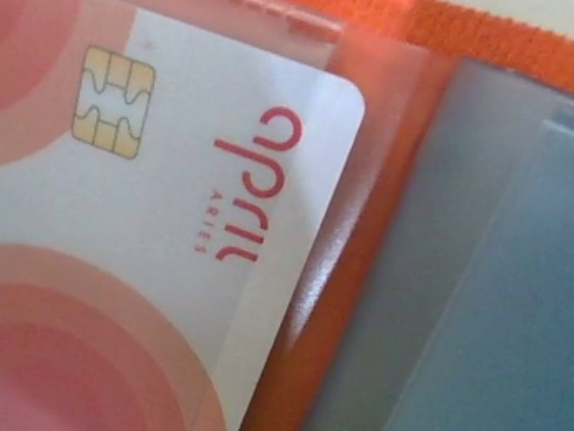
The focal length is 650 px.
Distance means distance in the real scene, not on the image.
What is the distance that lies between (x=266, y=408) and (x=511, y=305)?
0.034m

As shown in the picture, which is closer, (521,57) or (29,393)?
(521,57)

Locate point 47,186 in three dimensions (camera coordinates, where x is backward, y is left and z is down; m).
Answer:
(-0.086, 0.032, -0.004)

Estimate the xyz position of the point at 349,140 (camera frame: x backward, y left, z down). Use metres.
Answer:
(-0.074, -0.007, -0.008)

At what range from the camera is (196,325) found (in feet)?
0.283

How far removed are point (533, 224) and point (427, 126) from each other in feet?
0.051

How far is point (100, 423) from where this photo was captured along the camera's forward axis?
0.316 ft

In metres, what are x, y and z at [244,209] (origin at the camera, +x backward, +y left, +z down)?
(-0.079, 0.005, -0.001)

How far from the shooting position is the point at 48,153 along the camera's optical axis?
0.085 m

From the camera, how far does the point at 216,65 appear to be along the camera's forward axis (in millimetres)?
76

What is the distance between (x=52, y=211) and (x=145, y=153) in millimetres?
17

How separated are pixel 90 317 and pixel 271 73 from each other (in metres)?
0.043

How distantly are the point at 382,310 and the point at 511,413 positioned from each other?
0.018 m

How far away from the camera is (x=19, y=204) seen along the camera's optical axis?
0.088 meters

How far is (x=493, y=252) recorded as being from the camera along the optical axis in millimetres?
73

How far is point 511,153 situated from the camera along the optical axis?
7.2cm

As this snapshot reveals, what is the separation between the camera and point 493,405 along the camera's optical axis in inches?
2.94

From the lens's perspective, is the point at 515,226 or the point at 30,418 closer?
the point at 515,226

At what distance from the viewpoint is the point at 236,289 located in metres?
0.082
